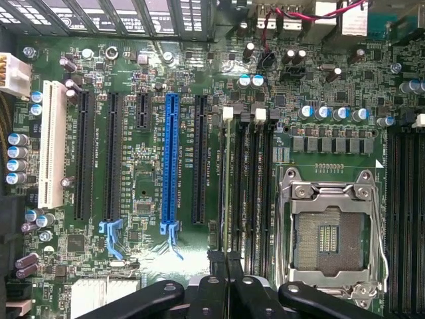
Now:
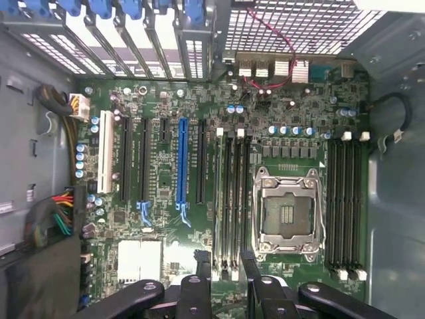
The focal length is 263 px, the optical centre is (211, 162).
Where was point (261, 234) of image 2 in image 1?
[291, 270]
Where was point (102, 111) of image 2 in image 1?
[46, 82]
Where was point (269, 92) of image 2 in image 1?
[302, 53]
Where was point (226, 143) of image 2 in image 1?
[238, 131]
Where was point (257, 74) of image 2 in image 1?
[285, 26]
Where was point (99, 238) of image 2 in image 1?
[45, 276]
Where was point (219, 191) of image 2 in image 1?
[226, 204]
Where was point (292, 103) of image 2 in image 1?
[338, 70]
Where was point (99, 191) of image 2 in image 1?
[40, 205]
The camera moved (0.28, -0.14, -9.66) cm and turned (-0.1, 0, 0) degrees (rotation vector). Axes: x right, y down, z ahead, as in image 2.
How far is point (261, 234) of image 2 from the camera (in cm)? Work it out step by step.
Match in image 1: (291, 270)
Lens distortion: small
Corrected for the turn = (291, 270) rotated by (0.1, 0, 0) degrees = (291, 269)
Disparity in y = 269 - 234 = 35 px
Pixels from centre = 269 - 162 = 107 px
Depth = (focal length * move down - pixels from centre * move ahead) / disparity = (263 * (-0.14) - 107 * (-9.66)) / 35 = (-36.82 - (-1033.62)) / 35 = 996.8 / 35 = 28.5 cm
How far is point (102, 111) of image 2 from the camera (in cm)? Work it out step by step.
Match in image 1: (46, 82)
Lens distortion: small
Corrected for the turn = (46, 82) rotated by (0.1, 0, 0) degrees = (46, 81)
Disparity in x = 46 - 102 = -56 px
Pixels from centre = 46 - 211 = -165 px
Depth = (focal length * move right - pixels from centre * move ahead) / disparity = (263 * 0.28 - (-165) * (-9.66)) / (-56) = (73.64 - 1593.9) / (-56) = -1520.26 / (-56) = 27.1 cm
